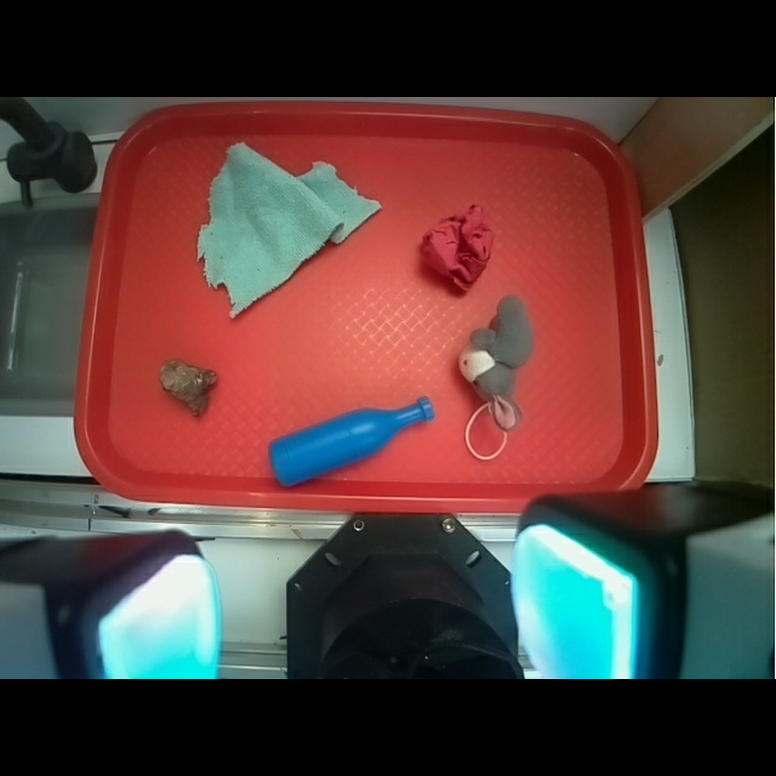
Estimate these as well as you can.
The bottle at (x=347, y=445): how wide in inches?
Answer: 1.2
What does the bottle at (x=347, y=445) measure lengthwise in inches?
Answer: 4.3
